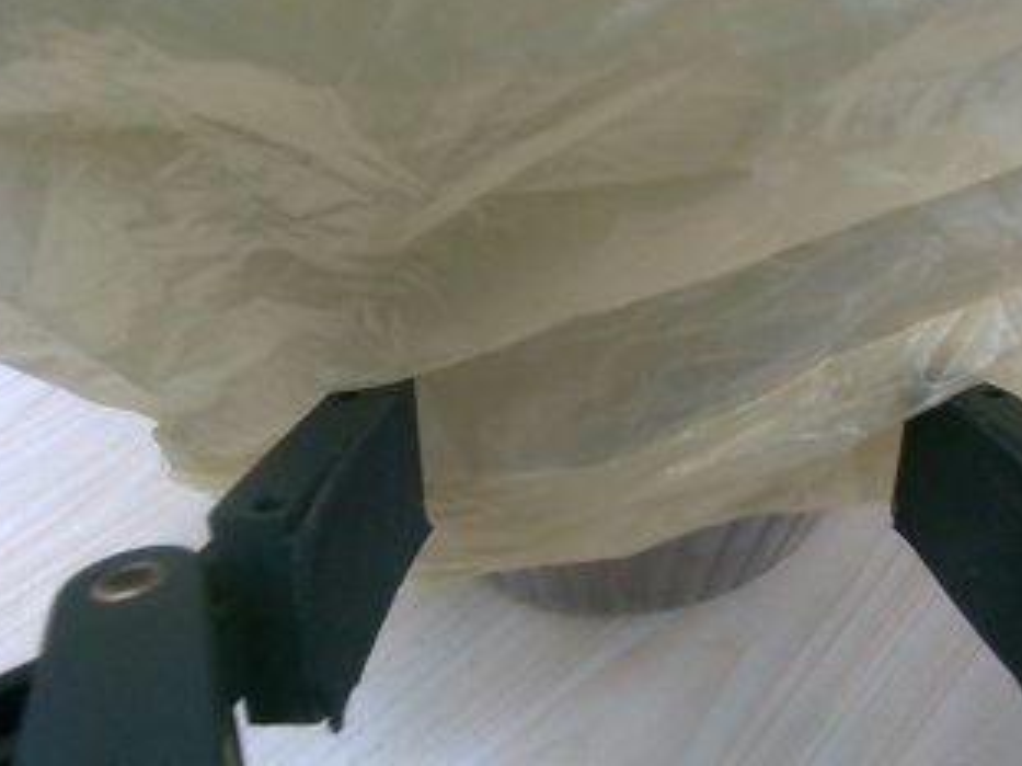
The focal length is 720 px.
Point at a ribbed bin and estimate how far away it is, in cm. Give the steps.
Pixel: (609, 586)
Opposite edges: (530, 603), (803, 542)
Size in pixels = √((803 − 530)² + (603 − 542)²) = 280 px
Actual size ≈ 8.6 cm
Distance = focal length × actual size / size in pixels = 720 × 8.6 / 280 = 22.1 cm
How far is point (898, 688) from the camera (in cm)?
20.8
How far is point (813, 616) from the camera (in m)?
0.222
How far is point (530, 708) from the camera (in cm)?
20.8
